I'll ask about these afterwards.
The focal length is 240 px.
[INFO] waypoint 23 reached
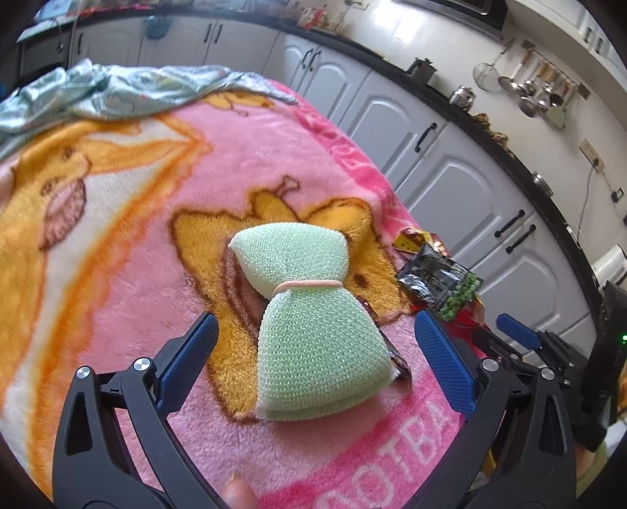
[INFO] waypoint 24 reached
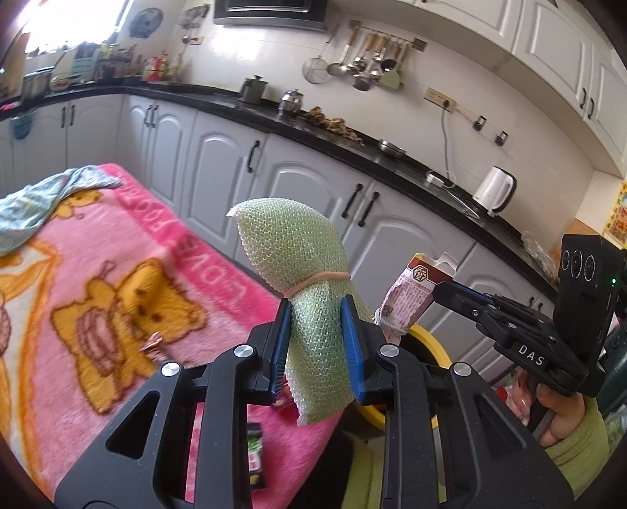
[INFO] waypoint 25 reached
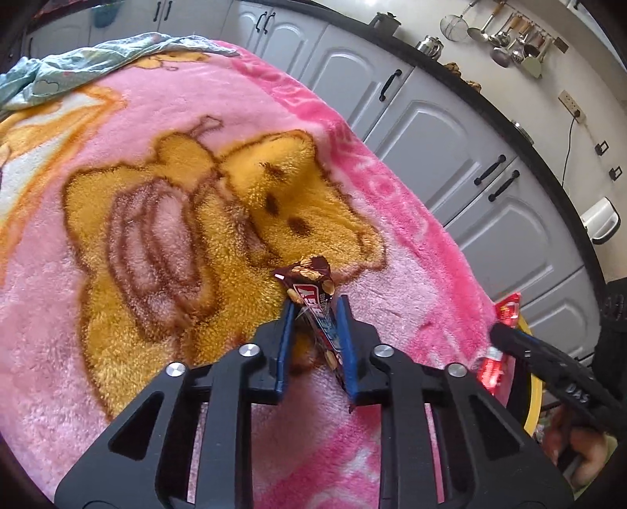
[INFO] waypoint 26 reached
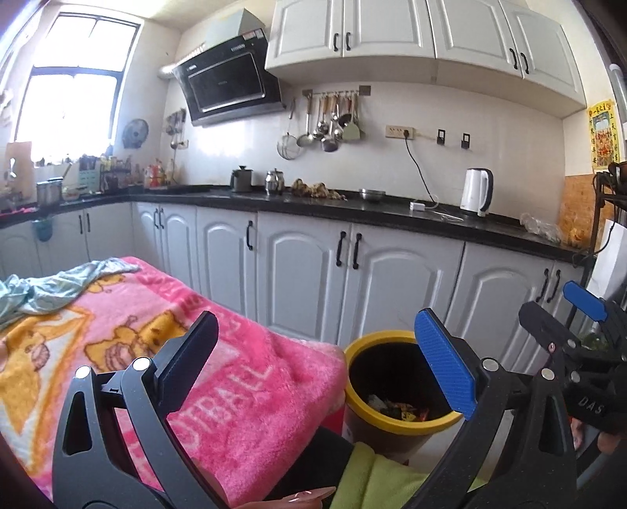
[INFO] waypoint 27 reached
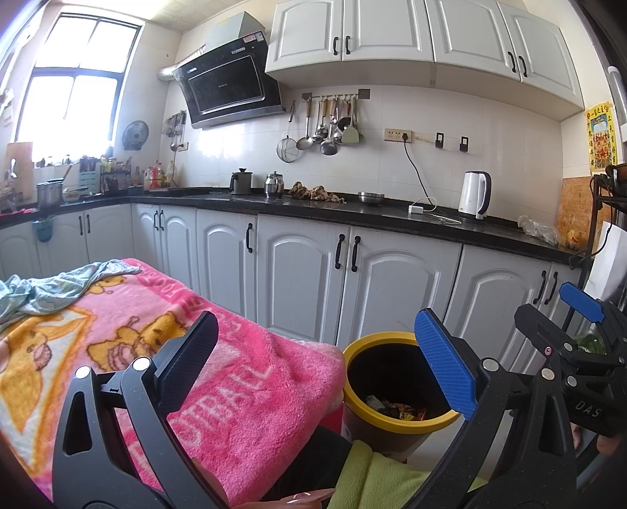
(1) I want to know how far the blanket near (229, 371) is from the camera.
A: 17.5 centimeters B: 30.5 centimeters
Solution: B
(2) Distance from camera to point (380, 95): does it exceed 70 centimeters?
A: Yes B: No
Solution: A
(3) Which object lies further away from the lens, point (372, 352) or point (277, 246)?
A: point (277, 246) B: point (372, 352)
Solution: A
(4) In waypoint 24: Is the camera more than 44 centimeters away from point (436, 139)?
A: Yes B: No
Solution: A
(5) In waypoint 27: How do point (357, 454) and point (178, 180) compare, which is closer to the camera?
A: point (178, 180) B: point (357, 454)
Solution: B
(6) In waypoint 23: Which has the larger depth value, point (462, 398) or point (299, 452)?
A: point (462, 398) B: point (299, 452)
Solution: B
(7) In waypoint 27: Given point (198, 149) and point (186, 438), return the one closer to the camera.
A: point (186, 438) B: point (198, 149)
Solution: A
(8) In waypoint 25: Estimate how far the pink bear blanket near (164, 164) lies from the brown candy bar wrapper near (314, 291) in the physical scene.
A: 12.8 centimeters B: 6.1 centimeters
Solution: A
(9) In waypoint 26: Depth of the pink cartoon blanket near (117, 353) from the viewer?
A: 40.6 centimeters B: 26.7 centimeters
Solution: B
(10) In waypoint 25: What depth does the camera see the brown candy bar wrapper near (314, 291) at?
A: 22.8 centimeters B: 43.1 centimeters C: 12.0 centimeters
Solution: C
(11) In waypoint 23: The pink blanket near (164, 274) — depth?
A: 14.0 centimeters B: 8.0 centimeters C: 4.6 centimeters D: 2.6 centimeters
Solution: A
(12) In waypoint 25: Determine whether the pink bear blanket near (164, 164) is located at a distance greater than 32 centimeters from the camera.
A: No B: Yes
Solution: A
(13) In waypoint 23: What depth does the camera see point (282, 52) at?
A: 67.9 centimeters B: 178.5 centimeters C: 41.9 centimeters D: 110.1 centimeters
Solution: D
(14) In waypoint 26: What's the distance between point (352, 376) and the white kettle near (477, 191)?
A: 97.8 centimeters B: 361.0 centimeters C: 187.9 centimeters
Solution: A
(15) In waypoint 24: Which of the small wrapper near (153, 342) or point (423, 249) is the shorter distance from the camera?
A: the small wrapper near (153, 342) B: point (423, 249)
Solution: A
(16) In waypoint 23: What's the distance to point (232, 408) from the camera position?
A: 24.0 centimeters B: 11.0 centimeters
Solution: B
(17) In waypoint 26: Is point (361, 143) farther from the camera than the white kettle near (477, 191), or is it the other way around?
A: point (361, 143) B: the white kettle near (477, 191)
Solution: A
